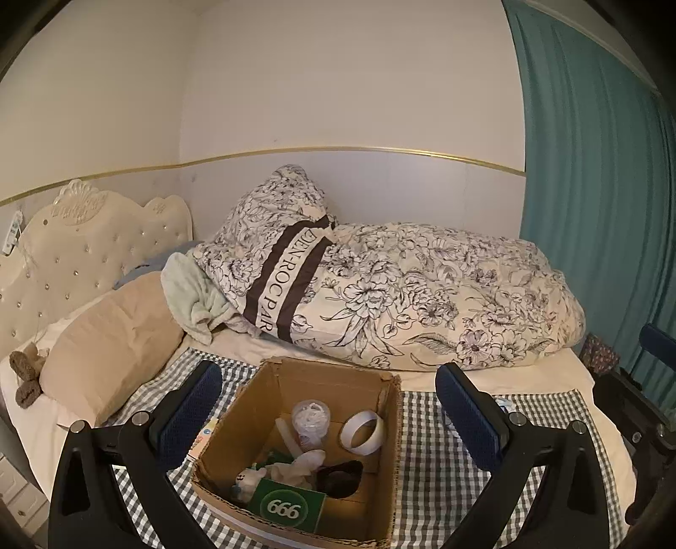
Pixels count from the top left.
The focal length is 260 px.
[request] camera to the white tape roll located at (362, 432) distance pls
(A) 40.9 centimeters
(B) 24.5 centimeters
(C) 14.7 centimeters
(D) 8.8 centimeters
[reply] A
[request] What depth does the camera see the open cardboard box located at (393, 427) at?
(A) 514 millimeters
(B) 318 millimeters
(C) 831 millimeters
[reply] B
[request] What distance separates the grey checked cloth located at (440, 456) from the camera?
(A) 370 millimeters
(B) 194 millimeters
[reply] A
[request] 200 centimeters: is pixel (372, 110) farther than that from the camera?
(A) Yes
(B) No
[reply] B
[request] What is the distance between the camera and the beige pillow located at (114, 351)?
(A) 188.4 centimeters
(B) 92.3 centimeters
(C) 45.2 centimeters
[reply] C
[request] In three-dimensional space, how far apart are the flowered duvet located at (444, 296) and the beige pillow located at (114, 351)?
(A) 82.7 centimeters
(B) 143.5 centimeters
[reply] A
